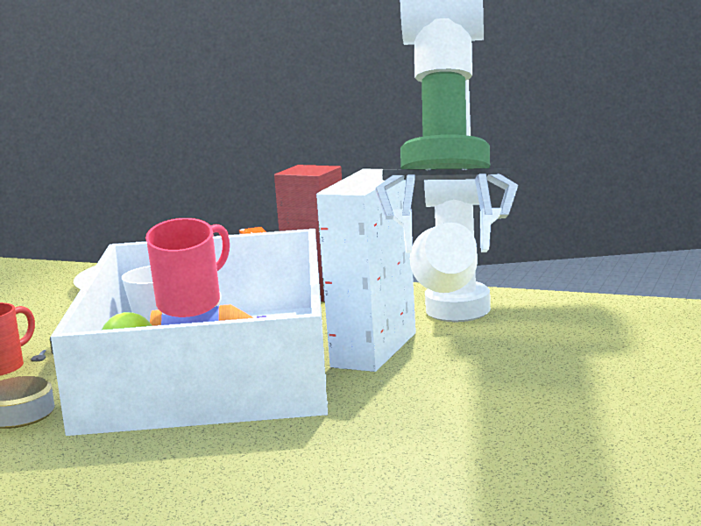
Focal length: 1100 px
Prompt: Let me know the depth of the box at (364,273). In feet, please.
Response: Approximately 4.4 feet.

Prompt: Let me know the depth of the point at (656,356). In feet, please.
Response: Approximately 4.5 feet.

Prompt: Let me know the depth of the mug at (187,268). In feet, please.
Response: Approximately 4.4 feet.

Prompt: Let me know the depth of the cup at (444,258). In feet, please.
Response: Approximately 3.2 feet.

